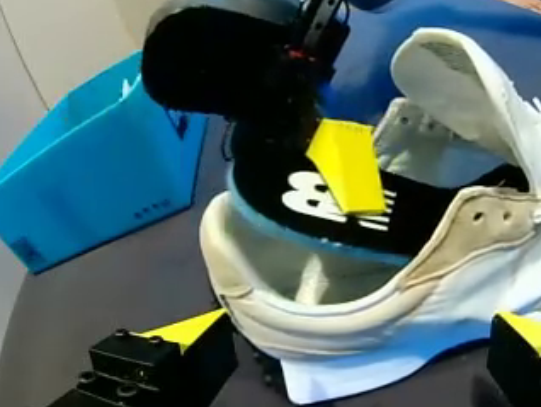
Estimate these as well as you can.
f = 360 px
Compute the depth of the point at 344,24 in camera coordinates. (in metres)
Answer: around 0.176 metres
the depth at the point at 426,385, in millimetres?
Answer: around 169 millimetres
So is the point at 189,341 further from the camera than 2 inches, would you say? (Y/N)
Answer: Y
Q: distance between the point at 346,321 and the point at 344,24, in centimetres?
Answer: around 15.0 centimetres
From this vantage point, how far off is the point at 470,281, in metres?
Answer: around 0.125 metres
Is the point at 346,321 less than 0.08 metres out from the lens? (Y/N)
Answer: N
